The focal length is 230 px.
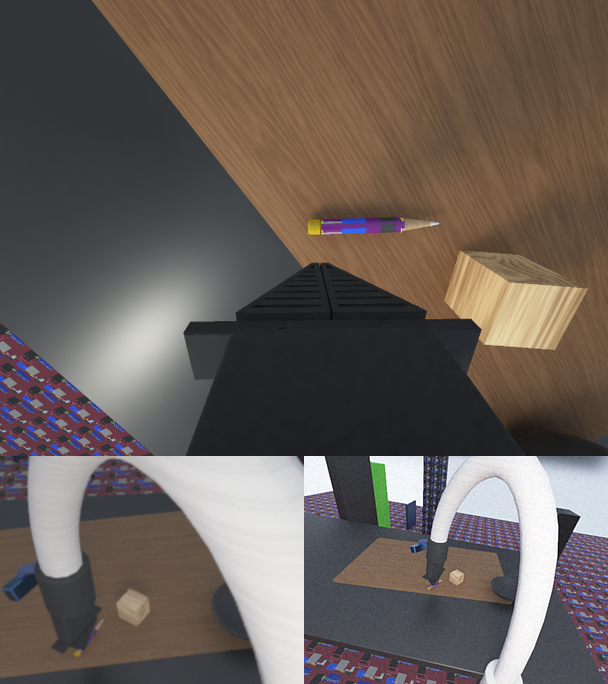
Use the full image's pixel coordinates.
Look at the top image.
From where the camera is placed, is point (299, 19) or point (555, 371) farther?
point (555, 371)

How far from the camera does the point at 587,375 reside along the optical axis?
0.634ft

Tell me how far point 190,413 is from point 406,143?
0.981 feet

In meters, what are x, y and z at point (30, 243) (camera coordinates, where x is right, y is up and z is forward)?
(-0.200, -0.011, 0.167)

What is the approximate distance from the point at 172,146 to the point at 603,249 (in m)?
0.298

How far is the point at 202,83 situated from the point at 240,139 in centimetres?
3.5

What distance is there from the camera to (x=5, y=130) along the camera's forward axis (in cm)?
14.3

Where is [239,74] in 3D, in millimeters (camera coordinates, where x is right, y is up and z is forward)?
(-37, 87, 130)

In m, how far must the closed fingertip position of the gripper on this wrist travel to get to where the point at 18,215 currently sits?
0.214

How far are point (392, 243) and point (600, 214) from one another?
0.443ft

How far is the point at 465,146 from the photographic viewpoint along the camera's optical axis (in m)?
0.139

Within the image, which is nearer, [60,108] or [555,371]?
[60,108]

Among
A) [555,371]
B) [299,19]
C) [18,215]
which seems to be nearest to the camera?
[299,19]

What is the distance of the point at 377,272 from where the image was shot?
0.550ft

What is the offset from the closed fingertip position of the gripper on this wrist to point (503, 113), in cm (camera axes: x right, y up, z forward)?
(10.8, 9.1, 0.1)

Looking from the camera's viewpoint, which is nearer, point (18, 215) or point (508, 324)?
point (508, 324)

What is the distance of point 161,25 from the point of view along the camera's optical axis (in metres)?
0.124

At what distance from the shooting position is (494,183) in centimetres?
14.6

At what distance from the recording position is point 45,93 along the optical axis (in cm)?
13.6

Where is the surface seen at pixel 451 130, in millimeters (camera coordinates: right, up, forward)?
(88, 58, 137)

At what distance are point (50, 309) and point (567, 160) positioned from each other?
0.386 meters

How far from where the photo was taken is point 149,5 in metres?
0.121

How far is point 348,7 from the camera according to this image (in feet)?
0.392

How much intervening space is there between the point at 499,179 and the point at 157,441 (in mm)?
382

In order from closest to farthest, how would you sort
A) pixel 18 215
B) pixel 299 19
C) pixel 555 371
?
pixel 299 19, pixel 18 215, pixel 555 371

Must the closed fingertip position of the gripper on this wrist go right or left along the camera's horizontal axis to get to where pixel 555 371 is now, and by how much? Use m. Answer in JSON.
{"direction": "right", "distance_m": 0.204}

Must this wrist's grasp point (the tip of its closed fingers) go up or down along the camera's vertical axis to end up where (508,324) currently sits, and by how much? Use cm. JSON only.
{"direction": "down", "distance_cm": 3.1}
